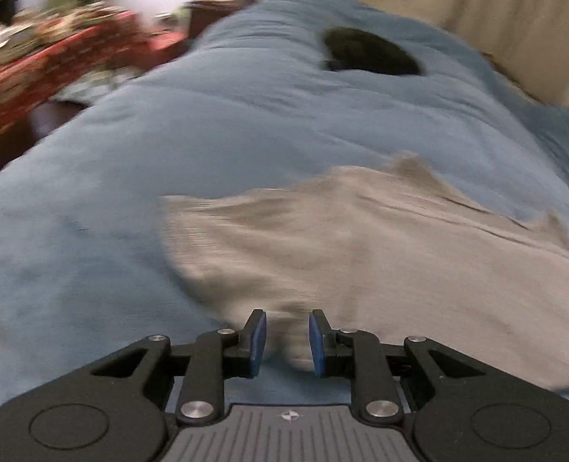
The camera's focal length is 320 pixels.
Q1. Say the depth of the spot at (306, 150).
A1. 36.0 cm.

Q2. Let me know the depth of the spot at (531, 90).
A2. 119.2 cm.

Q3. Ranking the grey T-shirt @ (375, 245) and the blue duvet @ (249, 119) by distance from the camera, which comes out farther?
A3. The blue duvet.

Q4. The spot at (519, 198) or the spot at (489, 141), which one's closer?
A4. The spot at (519, 198).

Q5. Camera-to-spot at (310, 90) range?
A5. 51.4 cm.

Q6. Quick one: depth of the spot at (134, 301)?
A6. 19.1 cm.

